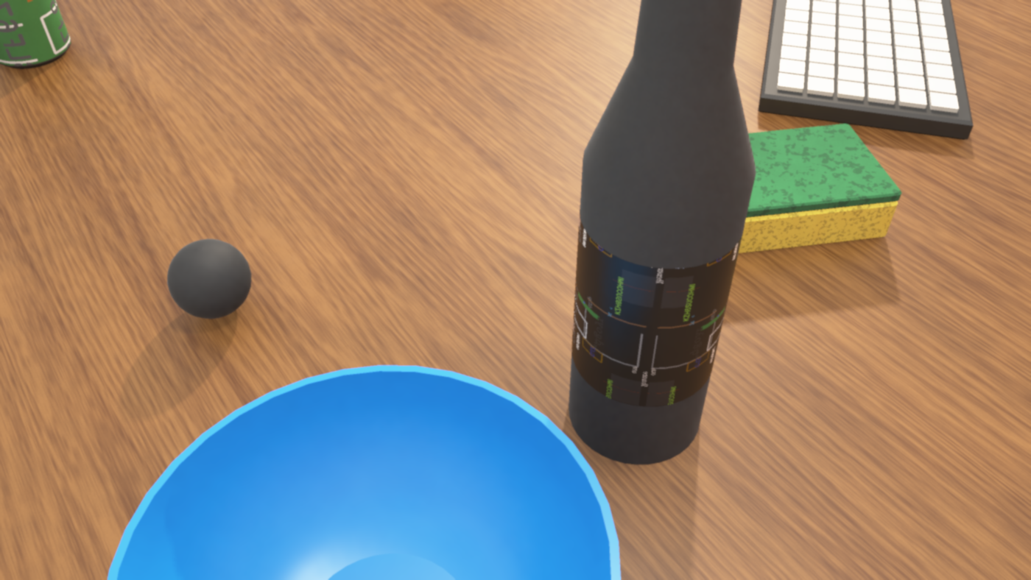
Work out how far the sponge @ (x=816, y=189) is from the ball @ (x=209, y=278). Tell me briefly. The ball @ (x=209, y=278) lies at a distance from the sponge @ (x=816, y=189) of about 12 inches.
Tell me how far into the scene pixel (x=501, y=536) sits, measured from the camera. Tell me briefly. The range from the camera to pixel (x=501, y=536) is 13 inches.
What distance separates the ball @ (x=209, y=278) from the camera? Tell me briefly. The z-distance from the camera to the ball @ (x=209, y=278) is 17 inches.
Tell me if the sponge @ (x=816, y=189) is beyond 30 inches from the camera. No.
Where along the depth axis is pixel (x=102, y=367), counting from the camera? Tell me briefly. Pixel (x=102, y=367) lies at roughly 17 inches from the camera.
